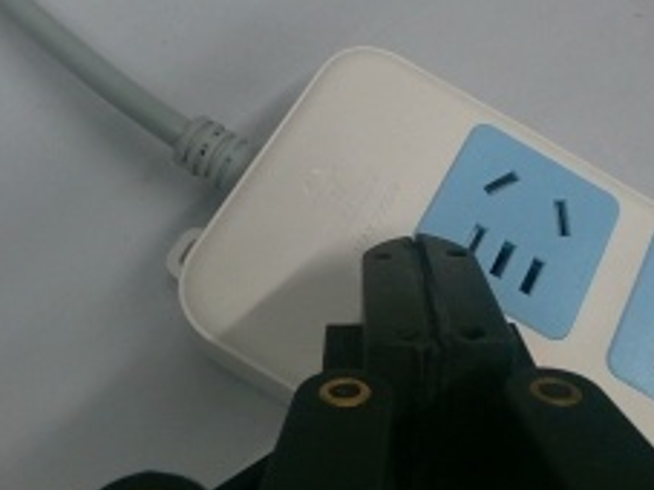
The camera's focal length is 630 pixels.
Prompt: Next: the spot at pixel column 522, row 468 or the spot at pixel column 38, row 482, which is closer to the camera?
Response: spot at pixel column 522, row 468

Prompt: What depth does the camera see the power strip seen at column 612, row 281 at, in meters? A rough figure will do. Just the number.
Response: 0.12

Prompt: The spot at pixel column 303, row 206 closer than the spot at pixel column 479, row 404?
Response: No

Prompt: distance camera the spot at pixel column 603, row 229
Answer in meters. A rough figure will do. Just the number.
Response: 0.12

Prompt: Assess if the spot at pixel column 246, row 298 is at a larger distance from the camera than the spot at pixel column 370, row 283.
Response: Yes

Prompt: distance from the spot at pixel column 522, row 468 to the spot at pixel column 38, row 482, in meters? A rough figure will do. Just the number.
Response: 0.10

